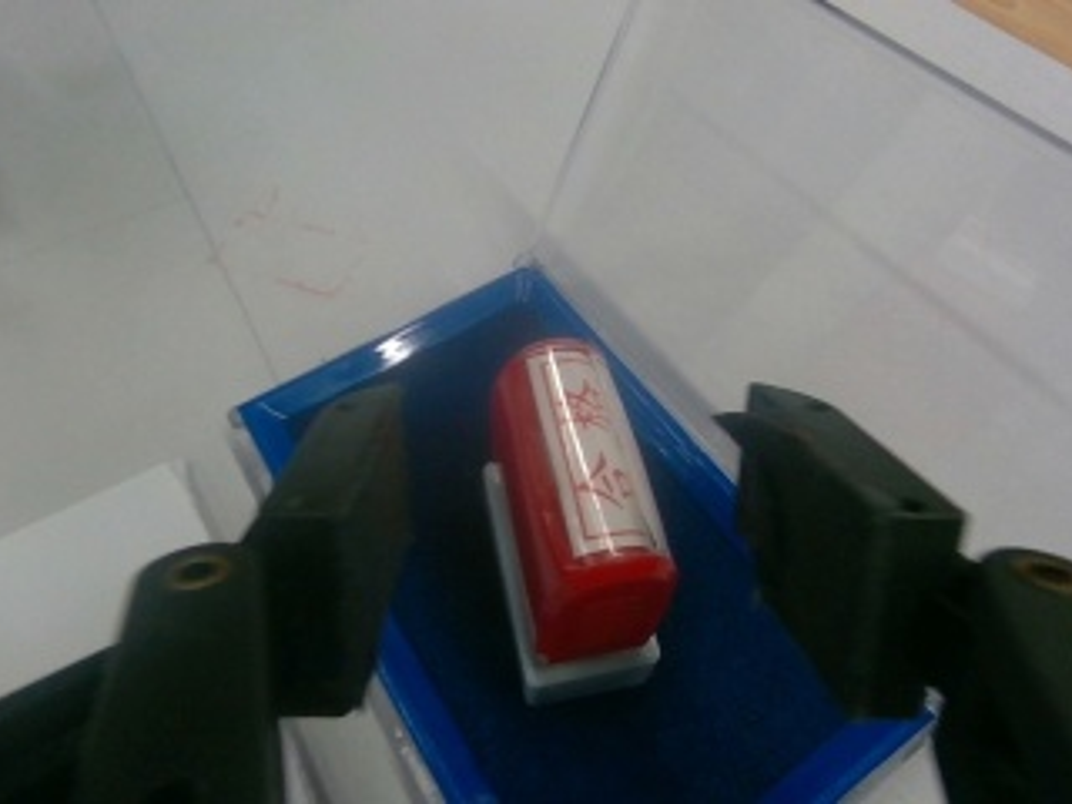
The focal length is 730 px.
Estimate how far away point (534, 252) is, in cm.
21.6
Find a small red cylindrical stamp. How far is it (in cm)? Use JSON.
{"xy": [594, 561], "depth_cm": 11.3}
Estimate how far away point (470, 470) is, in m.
0.16
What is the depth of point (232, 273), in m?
0.21
